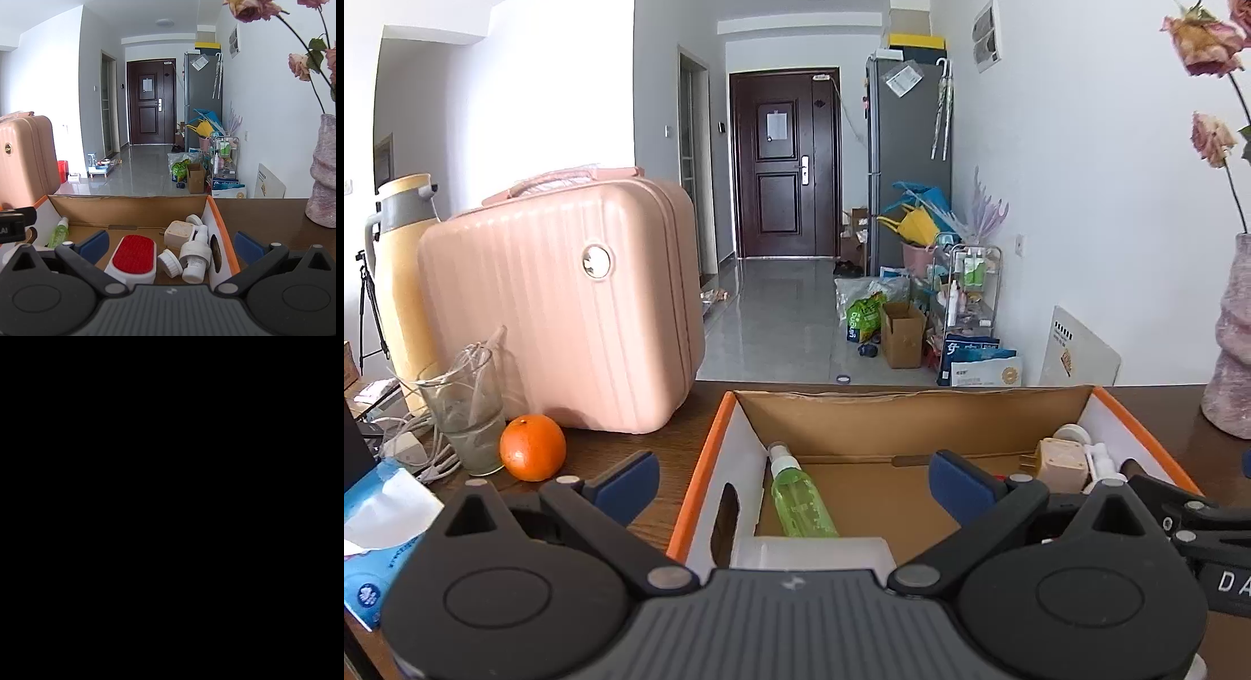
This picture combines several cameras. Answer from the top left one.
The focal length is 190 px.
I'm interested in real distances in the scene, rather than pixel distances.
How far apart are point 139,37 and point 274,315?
480.8 cm

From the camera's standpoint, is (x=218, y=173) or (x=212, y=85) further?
(x=212, y=85)

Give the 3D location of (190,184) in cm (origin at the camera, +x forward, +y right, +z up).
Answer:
(215.4, 25.7, -18.4)

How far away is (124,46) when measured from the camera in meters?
3.922

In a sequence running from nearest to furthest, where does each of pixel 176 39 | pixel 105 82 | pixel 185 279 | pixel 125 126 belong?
pixel 185 279 → pixel 105 82 → pixel 176 39 → pixel 125 126

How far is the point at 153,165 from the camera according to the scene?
10.673ft

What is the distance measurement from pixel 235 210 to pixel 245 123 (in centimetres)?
142.9

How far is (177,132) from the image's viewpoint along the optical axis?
432.9 centimetres

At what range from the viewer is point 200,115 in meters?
2.588

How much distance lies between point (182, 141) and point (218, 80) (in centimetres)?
157.0

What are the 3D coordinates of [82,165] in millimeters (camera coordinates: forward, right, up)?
(2663, -1255, 60)

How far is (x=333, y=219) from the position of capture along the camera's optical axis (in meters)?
0.293

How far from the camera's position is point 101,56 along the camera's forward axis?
290.9 cm

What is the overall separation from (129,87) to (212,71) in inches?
96.17

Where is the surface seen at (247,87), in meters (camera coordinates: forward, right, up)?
(1.541, 0.706, 0.756)

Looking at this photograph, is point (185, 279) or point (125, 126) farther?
point (125, 126)

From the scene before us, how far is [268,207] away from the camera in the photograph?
1.350ft

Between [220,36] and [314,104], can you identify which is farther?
[220,36]

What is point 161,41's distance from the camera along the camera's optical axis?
3.751m

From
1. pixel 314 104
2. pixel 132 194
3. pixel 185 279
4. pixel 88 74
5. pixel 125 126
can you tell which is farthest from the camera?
pixel 125 126

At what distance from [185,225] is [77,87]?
2664 mm

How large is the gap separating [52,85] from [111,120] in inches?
64.65

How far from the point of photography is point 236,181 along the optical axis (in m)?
1.787
